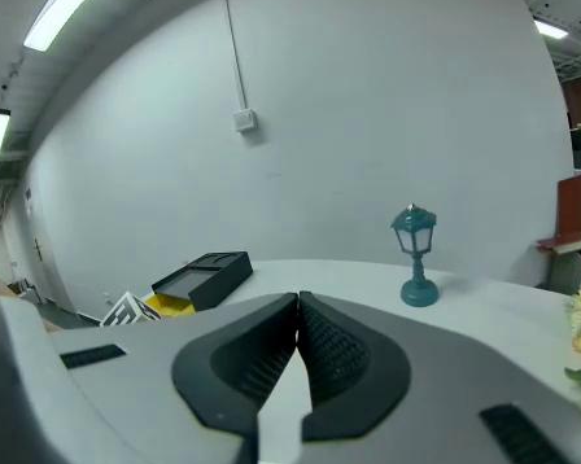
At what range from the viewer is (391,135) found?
0.693 meters

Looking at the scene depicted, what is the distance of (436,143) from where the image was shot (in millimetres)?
659

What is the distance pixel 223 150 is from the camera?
0.853m

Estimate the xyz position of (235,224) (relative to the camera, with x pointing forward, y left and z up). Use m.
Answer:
(0.949, 0.269, 0.031)

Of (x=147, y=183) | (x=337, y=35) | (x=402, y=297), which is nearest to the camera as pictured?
(x=402, y=297)

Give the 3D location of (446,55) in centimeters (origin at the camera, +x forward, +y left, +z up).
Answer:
(51.0, -72.3, 78.8)

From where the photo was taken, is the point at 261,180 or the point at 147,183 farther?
the point at 147,183

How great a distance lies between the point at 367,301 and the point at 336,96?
775mm

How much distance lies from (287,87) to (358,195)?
1.883 ft

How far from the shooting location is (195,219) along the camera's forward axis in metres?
0.990

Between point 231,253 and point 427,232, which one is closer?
point 427,232

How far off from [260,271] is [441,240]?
0.815 m

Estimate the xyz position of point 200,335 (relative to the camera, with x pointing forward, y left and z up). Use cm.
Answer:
(7.0, 3.4, -4.0)

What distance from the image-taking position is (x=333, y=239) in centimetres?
87.3

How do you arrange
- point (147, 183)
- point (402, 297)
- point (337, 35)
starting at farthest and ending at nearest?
point (147, 183)
point (337, 35)
point (402, 297)

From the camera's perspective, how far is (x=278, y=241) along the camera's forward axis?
0.930 metres

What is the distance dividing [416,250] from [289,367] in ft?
0.927

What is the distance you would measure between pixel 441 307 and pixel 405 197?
587 millimetres

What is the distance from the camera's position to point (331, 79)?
667 millimetres

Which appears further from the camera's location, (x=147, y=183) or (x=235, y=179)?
(x=147, y=183)

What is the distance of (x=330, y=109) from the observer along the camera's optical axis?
71.0cm

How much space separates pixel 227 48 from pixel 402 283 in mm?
1205

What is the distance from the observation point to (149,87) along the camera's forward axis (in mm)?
828
